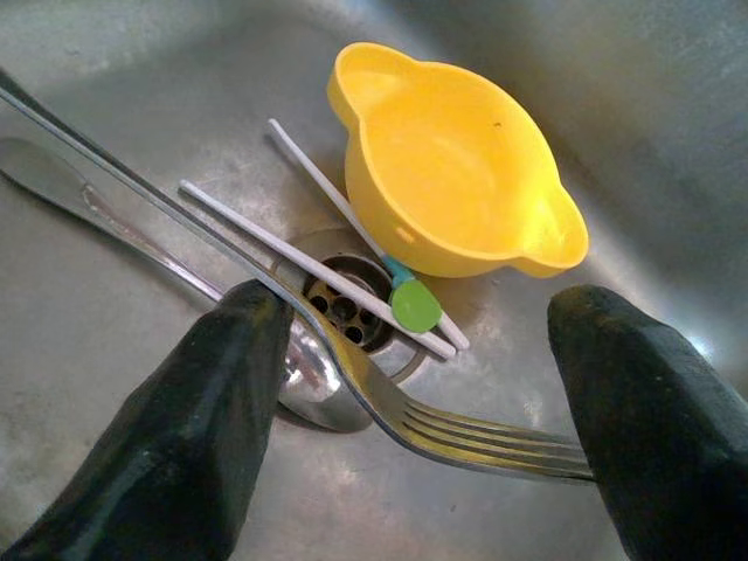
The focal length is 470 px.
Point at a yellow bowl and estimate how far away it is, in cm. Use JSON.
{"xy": [450, 164], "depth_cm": 24.0}
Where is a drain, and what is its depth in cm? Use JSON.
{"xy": [343, 302], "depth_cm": 23.9}
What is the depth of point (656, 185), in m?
0.251
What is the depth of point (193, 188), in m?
0.222
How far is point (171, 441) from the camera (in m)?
0.056
